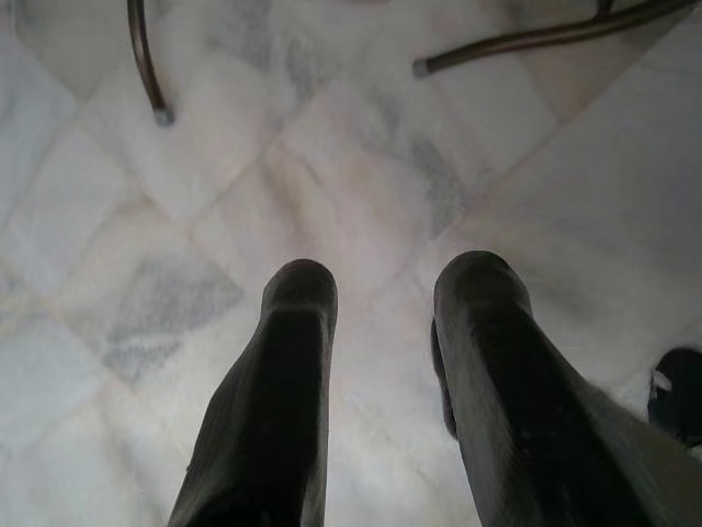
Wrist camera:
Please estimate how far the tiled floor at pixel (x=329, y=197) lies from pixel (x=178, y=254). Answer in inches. Approximately 9.2 inches.
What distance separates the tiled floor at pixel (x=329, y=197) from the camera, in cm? 61.9 centimeters or so.
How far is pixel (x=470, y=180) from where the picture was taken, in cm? That's 59.7 centimeters.
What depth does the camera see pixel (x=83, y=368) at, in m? It's 0.663 meters away.
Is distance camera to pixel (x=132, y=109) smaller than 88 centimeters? Yep
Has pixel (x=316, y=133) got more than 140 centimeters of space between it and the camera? Nope
